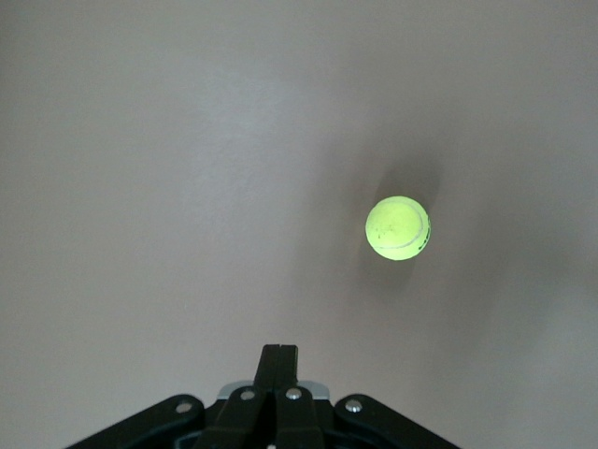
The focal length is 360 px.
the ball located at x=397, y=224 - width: 0.06 metres
